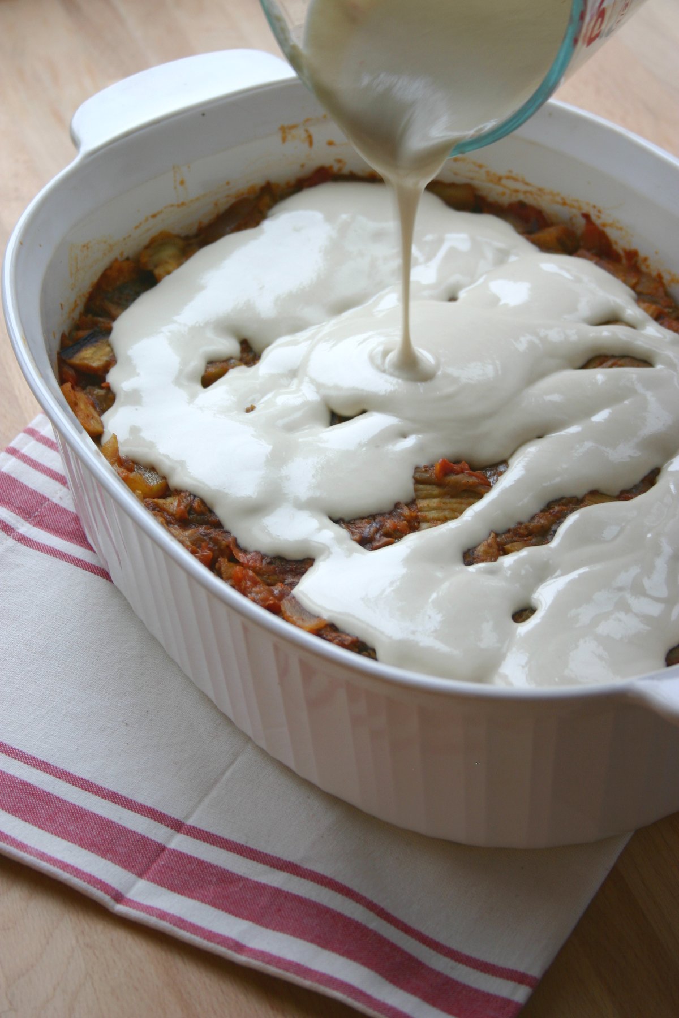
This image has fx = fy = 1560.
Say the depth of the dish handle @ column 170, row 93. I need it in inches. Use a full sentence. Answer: The range from the camera to the dish handle @ column 170, row 93 is 27.8 in.
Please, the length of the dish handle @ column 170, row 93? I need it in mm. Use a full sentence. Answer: Taking its longest dimension, the dish handle @ column 170, row 93 measures about 100 mm.
